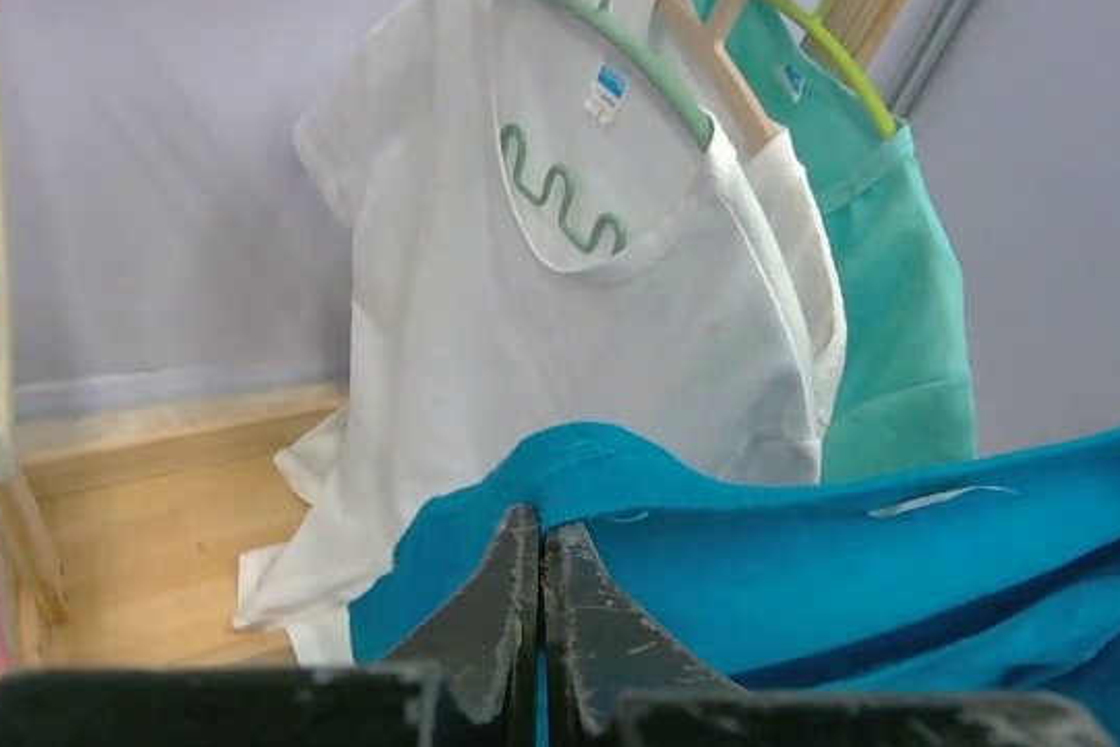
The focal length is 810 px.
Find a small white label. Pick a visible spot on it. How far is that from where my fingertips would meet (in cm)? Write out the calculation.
Where the fingertips would meet: pixel (547, 531), depth ≈ 14.9 cm
Small white label: pixel (607, 90), depth ≈ 41.7 cm
Ahead = object depth − fingertip depth = 41.7 − 14.9 = 26.8 cm
Right of the fingertips ≈ 3.3 cm
Down from the fingertips ≈ -19.4 cm
Distance = √(ahead² + right² + down²) = √(26.8² + 3.3² + (-19.4)²) = 33.2 cm
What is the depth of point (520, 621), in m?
0.094
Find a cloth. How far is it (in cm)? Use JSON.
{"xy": [497, 334], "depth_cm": 53.3}
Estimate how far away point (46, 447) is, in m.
0.689
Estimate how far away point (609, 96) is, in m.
0.417
